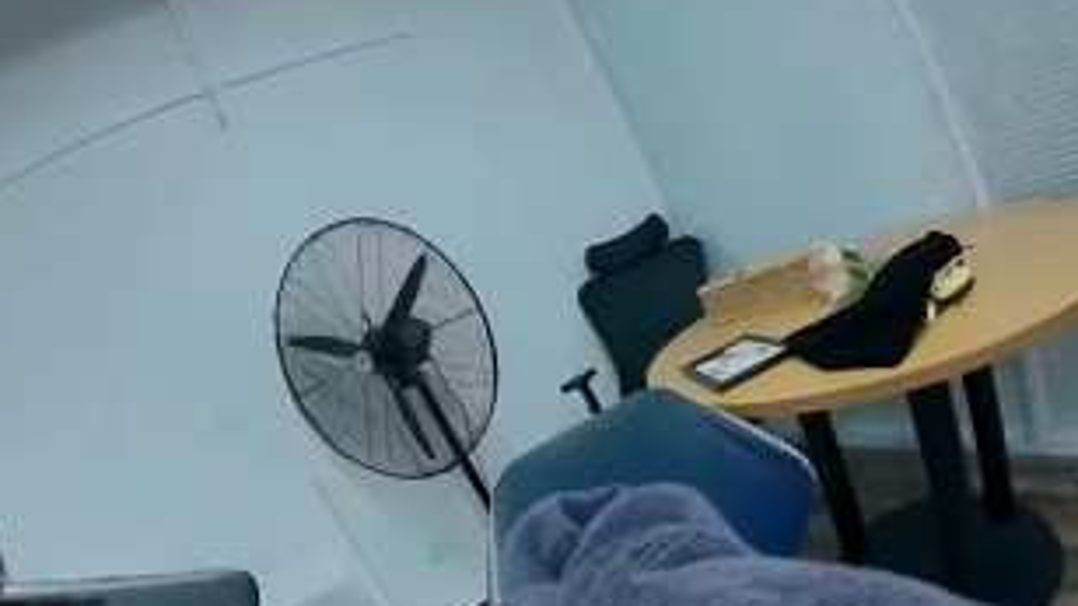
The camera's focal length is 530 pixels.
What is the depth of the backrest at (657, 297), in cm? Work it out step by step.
Real span ≈ 47.1 cm
Edge pixels: (591, 329), (705, 274)
Span in pixels = √((705 − 591)² + (329 − 274)²) = 127 px
Distance from the camera = focal length × real span ÷ span in pixels = 530 × 47.1 ÷ 127 = 196.6 cm
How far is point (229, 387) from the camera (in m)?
1.46
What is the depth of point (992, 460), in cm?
106.6
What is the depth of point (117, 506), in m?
1.26
